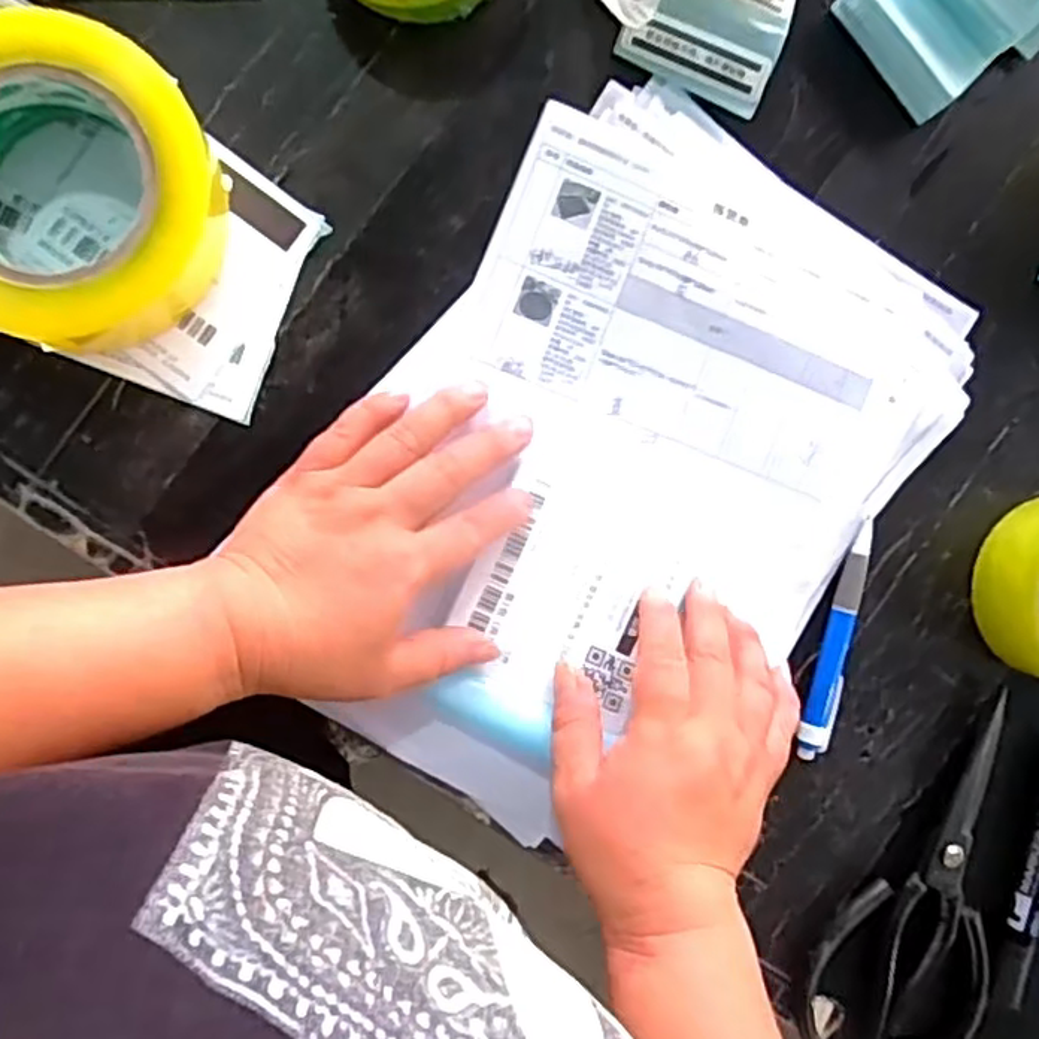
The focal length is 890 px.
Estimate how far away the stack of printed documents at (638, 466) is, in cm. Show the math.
Edges: (745, 148), (326, 717)
Actual span parallel to the image plane ≈ 34.1 cm
Apparent span = √((745 - 326)² + (717 - 148)²) = 707 px
Depth = focal length · actual span / apparent span = 890 · 34.1 / 707 = 42.9 cm
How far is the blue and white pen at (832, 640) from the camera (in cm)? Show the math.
Edges: (866, 521), (810, 760)
Actual span parallel to the image plane ≈ 12.6 cm
Apparent span = √((866 - 810)² + (760 - 521)²) = 245 px
Depth = focal length · actual span / apparent span = 890 · 12.6 / 245 = 45.8 cm
